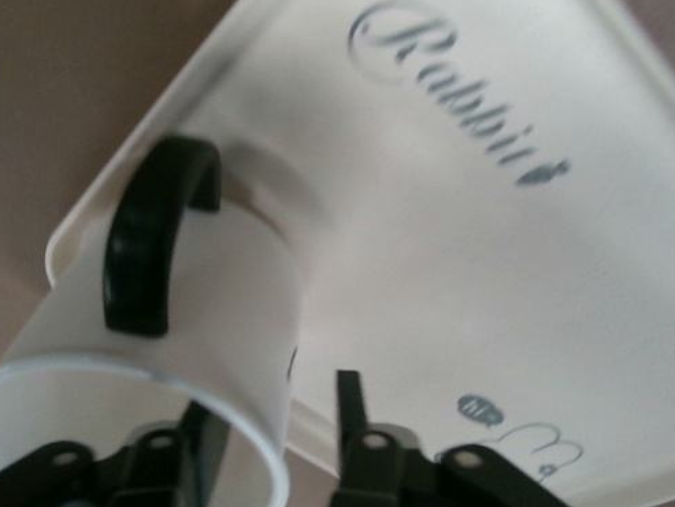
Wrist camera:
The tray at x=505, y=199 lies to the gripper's right.
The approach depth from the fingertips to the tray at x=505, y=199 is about 0.03 m.
